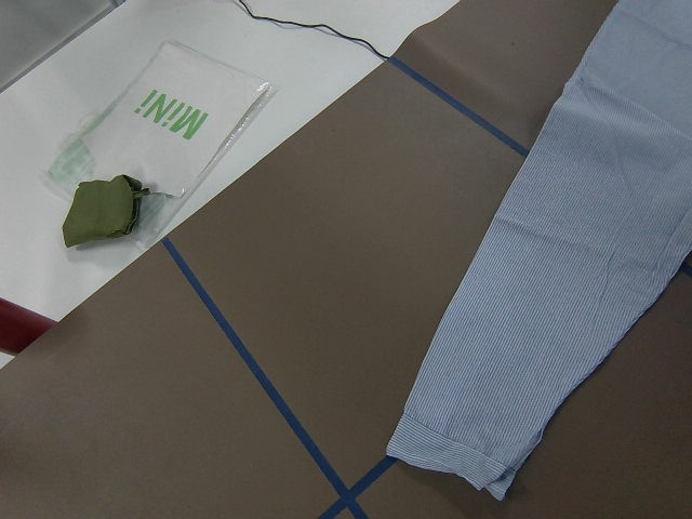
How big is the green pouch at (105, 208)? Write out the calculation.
True size ≈ 12.5 cm
Opposite edges: (67, 216), (140, 201)
Apparent size = √((140 − 67)² + (216 − 201)²) = 75 px
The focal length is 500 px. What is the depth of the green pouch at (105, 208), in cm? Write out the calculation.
Distance from the camera = focal length × true size ÷ apparent size = 500 × 12.5 ÷ 75 = 83.3 cm
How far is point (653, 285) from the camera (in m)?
0.50
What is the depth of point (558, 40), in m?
0.65
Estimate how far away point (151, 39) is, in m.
1.01
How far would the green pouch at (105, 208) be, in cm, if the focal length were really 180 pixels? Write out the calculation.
Distance from the camera = focal length × true size ÷ apparent size = 180 × 12.5 ÷ 75 = 30.0 cm
